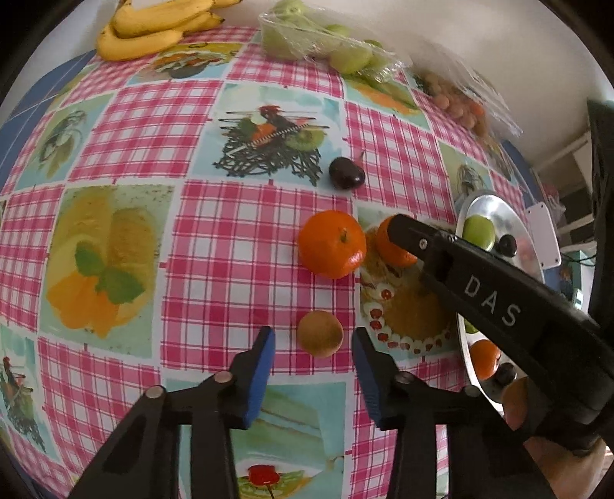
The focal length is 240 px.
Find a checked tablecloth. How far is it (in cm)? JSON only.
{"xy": [215, 249], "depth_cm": 13.8}
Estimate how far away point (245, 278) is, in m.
0.140
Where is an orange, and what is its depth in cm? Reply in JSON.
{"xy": [332, 243], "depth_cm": 12.5}
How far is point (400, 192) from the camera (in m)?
0.193
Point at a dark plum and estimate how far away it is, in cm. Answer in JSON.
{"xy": [347, 173], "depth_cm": 15.7}
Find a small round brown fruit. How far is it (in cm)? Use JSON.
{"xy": [320, 334], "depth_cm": 12.5}
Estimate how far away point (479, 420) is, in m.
0.050
